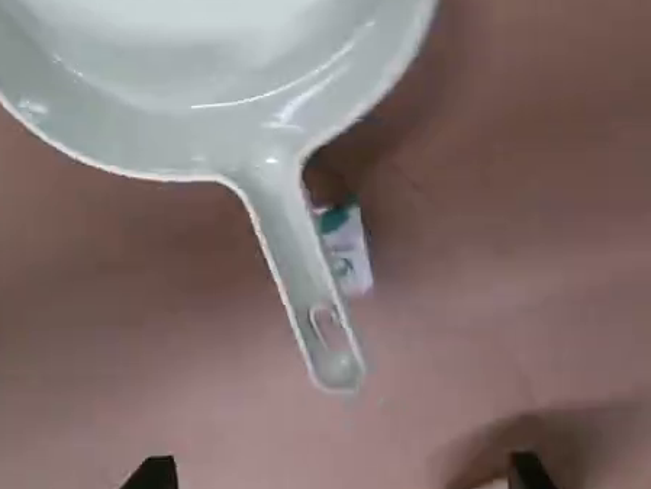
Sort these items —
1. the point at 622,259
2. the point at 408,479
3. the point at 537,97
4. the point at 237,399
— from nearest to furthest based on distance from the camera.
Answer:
the point at 537,97 → the point at 622,259 → the point at 237,399 → the point at 408,479

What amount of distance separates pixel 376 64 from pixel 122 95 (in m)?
0.14

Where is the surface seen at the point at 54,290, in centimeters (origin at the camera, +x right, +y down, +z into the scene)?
(-17.9, 3.1, 38.8)

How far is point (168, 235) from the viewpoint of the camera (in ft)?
1.20

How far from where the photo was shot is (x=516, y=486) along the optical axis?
12.2cm

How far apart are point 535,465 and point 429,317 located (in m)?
0.28

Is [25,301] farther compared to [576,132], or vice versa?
[25,301]

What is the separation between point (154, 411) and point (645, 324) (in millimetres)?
383

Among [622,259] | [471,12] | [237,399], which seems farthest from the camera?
[237,399]

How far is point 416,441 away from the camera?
466mm

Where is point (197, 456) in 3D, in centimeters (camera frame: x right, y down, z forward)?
(-10.5, 17.7, 47.3)

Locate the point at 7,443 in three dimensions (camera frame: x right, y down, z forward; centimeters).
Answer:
(-25.0, 15.8, 46.2)

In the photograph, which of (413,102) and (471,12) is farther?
(413,102)

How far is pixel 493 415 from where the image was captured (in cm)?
45.0

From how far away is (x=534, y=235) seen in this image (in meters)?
0.36

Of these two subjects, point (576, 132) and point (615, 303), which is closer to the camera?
point (576, 132)

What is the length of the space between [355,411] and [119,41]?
1.008ft

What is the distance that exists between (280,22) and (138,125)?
3.66 inches

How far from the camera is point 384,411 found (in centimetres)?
44.6

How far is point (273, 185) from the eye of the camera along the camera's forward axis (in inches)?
12.10

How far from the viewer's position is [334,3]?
0.29 meters

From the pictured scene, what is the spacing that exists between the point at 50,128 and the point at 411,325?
0.834 ft

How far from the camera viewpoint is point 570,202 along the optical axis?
0.35 metres
